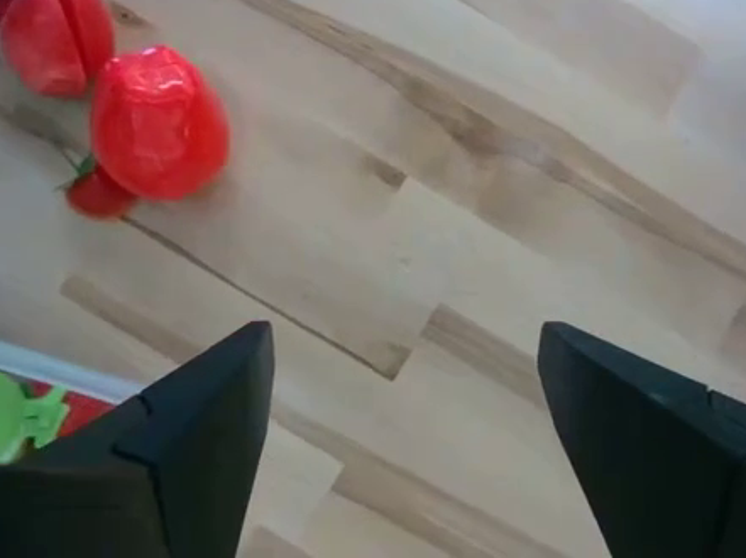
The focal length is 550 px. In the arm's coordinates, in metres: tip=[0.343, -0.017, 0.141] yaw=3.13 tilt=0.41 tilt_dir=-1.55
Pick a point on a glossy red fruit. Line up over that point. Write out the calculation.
Glossy red fruit: pixel (54, 19)
Going straight down, the gripper lands at: (396, 308)
Error right in the image ≈ -0.142 m
Error up in the image ≈ 0.120 m
Image right, in the arm's axes = (cos(yaw), sin(yaw)) = (cos(3.13), sin(3.13)) = (-1.000, 0.012)
Image up, in the arm's axes = (-sin(yaw), cos(yaw)) = (-0.012, -1.000)
Move = error right × image right + error up × image up = -0.142 × (-1.000, 0.012) + 0.120 × (-0.012, -1.000) = (0.141, -0.122) m
New position = tip + move = (0.343, -0.017) + (0.141, -0.122) = (0.484, -0.139) m
Length of the move = √(0.141² + (-0.122)²) = 0.186 m
Already lined up (within 0.02 m)? 0.186 ≥ 0.02, so no
